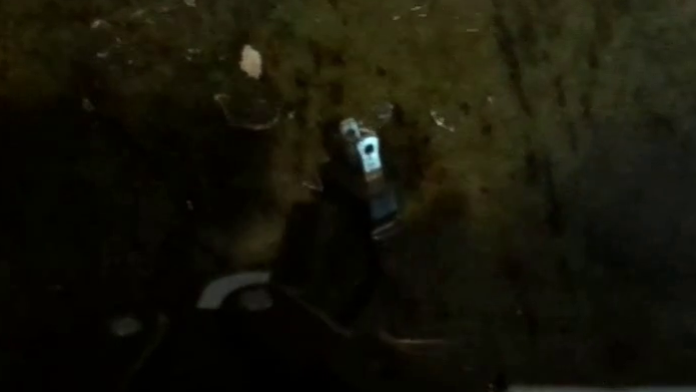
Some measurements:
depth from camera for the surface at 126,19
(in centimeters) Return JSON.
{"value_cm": 24}
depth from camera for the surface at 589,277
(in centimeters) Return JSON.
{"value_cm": 29}
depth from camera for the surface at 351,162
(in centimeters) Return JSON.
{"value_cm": 25}
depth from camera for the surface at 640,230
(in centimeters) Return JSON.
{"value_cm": 28}
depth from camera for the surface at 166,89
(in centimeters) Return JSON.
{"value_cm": 25}
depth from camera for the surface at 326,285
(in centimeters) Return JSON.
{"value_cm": 28}
